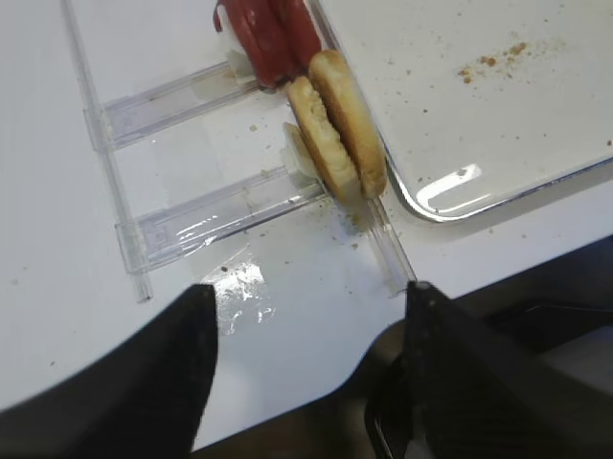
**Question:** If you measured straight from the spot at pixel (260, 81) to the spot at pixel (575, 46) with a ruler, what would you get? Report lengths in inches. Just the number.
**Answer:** 9.3

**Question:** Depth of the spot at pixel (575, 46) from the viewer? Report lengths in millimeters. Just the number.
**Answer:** 352

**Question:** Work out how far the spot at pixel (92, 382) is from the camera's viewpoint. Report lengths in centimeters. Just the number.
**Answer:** 7.3

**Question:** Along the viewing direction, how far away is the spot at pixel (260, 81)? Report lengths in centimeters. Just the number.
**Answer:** 34.2

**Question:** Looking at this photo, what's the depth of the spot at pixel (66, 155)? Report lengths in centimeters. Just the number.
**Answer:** 36.9

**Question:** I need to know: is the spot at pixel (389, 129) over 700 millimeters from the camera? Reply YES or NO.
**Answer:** NO

